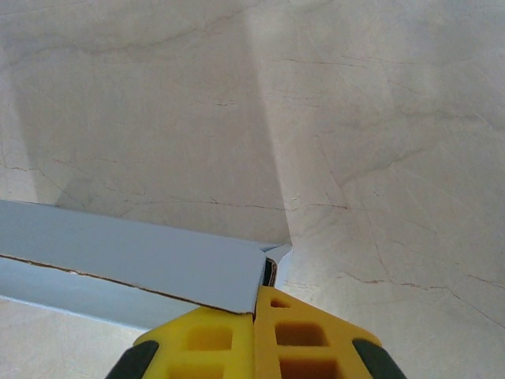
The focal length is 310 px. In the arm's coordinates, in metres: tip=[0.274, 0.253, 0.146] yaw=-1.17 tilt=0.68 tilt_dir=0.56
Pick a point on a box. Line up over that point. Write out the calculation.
Box: pixel (135, 264)
Where the gripper would land: (277, 277)
Offset right in the image ≈ -0.030 m
Offset up in the image ≈ 0.013 m
Image right, in the arm's axes = (cos(yaw), sin(yaw)) = (cos(-1.17), sin(-1.17)) = (0.390, -0.921)
Image up, in the arm's axes = (-sin(yaw), cos(yaw)) = (0.921, 0.390)
Move = offset right · image right + offset up · image up = -0.030 · (0.390, -0.921) + 0.013 · (0.921, 0.390) = (0.000, 0.033) m
New position = tip + move = (0.274, 0.253) + (0.000, 0.033) = (0.274, 0.286) m
Distance to move = √(0.000² + 0.033²) = 0.033 m
Lined up to begin with (within 0.02 m)? 0.033 ≥ 0.02, so no
